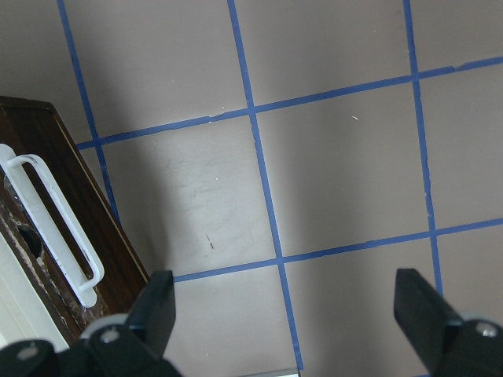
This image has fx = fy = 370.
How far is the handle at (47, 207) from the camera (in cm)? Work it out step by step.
Physical span ~ 16.2 cm
Opposite edges: (18, 156), (93, 286)
Apparent span = sqrt((93 - 18)**2 + (286 - 156)**2) = 150 px
Depth = focal length * physical span / apparent span = 370 * 16.2 / 150 = 40.0 cm
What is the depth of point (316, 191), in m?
0.557
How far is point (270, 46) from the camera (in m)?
0.520
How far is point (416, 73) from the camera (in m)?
0.522
